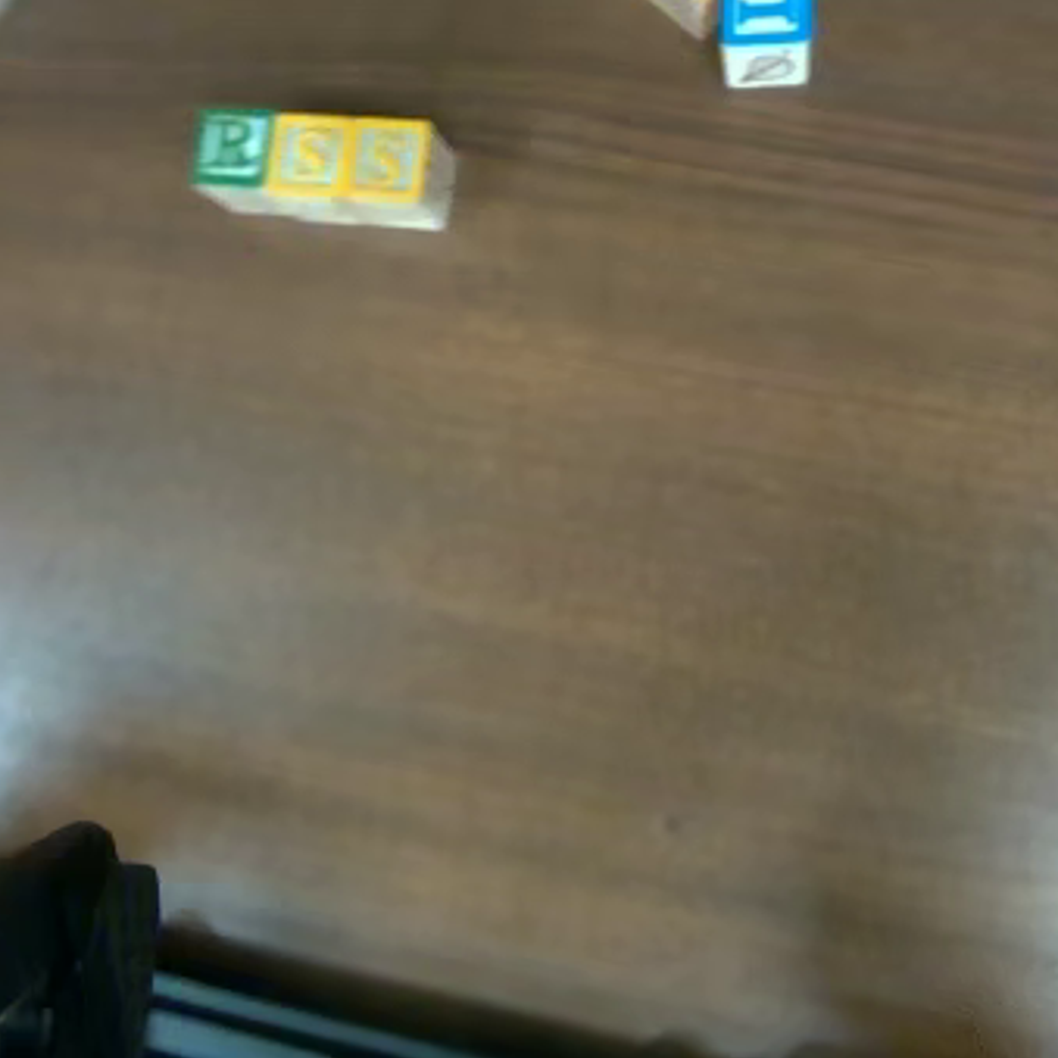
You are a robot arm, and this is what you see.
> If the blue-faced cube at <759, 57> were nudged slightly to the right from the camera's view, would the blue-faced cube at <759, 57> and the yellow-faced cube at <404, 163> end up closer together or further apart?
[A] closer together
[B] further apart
B
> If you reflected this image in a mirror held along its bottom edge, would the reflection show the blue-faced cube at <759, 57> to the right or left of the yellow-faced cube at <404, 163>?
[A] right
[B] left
A
